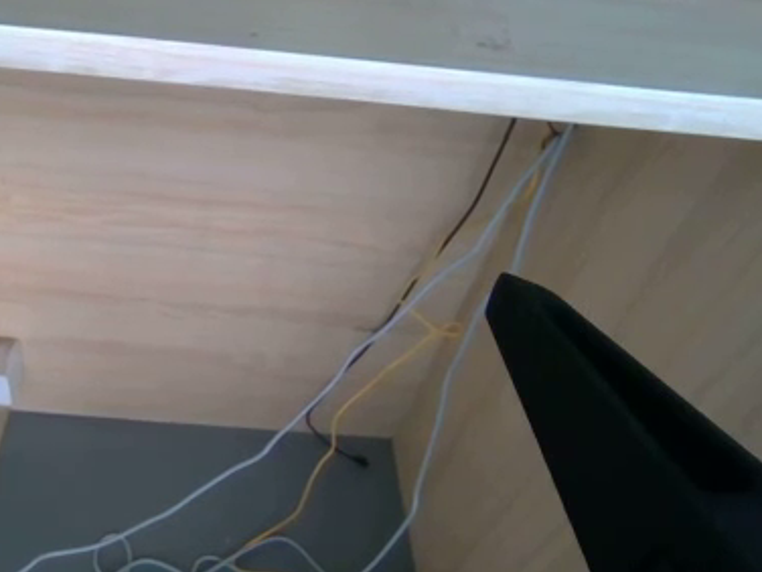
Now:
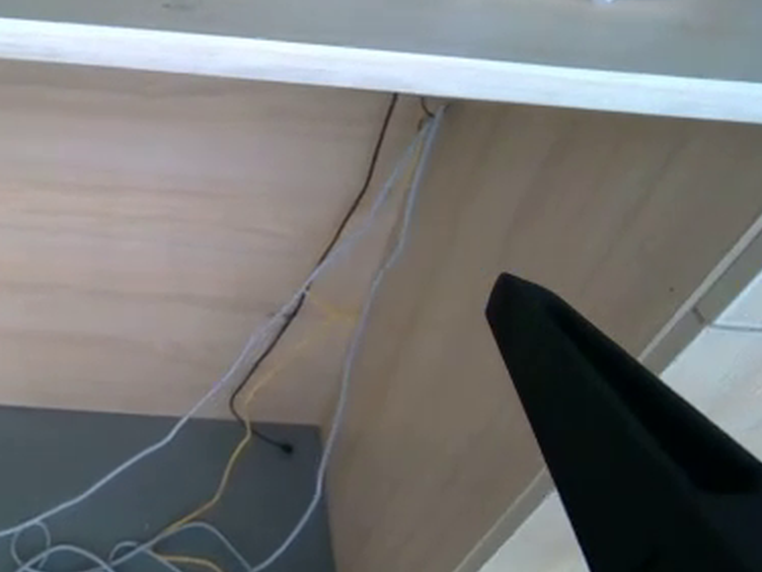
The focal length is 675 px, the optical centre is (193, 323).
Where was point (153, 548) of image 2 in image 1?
[235, 563]
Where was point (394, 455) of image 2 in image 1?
[502, 474]
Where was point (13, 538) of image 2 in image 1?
[95, 552]
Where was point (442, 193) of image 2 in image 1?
[566, 212]
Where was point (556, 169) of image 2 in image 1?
[731, 195]
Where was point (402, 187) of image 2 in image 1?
[514, 204]
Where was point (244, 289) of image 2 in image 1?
[335, 302]
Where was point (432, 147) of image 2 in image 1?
[557, 165]
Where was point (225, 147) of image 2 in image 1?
[337, 161]
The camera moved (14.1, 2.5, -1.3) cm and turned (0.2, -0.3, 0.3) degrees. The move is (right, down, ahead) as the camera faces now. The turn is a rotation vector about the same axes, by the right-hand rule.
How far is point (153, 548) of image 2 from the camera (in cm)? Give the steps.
Match in image 1: (235, 563)
Lens distortion: small
With the camera's turn undone = (235, 563) rotated by (-0.2, 0.3, -0.3) degrees = (240, 566)
Parallax in x = 240 - 153 = 87 px
Pixels from centre = 240 - 193 = 47 px
Depth = (focal length × move right - pixels from centre × move ahead) / parallax = (675 × 14.1 - 47 × (-1.3)) / 87 = (9517.5 - (-61.1)) / 87 = 9578.6 / 87 = 110.1 cm
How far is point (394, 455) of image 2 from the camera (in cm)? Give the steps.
Match in image 1: (502, 474)
Lens distortion: small
With the camera's turn undone = (502, 474) rotated by (-0.2, 0.3, -0.3) degrees = (507, 475)
Parallax in x = 507 - 394 = 113 px
Pixels from centre = 507 - 193 = 314 px
Depth = (focal length × move right - pixels from centre × move ahead) / parallax = (675 × 14.1 - 314 × (-1.3)) / 113 = (9517.5 - (-408.2)) / 113 = 9925.7 / 113 = 87.8 cm
